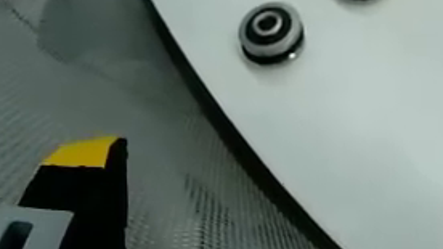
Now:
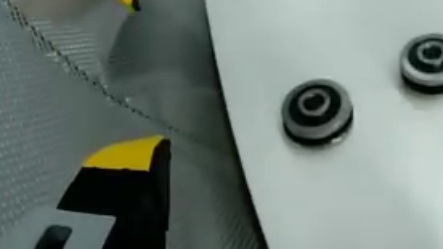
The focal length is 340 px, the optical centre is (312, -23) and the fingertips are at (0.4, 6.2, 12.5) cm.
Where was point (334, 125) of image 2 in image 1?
[288, 40]
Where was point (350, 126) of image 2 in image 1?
[303, 38]
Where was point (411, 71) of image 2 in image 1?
out of view
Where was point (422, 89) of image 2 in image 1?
out of view
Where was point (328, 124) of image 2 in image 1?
[283, 40]
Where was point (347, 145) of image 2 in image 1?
[304, 56]
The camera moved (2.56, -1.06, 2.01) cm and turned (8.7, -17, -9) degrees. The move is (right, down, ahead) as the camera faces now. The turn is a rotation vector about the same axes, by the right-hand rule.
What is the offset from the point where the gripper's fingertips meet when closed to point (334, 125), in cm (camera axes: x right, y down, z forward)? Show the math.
Same point in image 1: (288, 40)
Lens distortion: significant, but it mostly cancels in the depth
Without the rotation = (288, 40) rotated by (-8.7, 17, 9) degrees = (377, 101)
Disparity in x = 377 - 334 = 43 px
Pixels from centre = 377 - 312 = 65 px
Depth = (focal length * move right - pixels from centre * move ahead) / disparity = (340 * 2.56 - 65 * 2.01) / 43 = (870.4 - 130.65) / 43 = 739.75 / 43 = 17.2 cm
Right of the camera ~ 1.2 cm
Down from the camera ~ 8.1 cm
Offset = (right, down, depth) - fingertips = (1.2, 8.1, 17.2) - (0.4, 6.2, 12.5) = (0.8, 1.9, 4.7) cm
Between the fingers? no
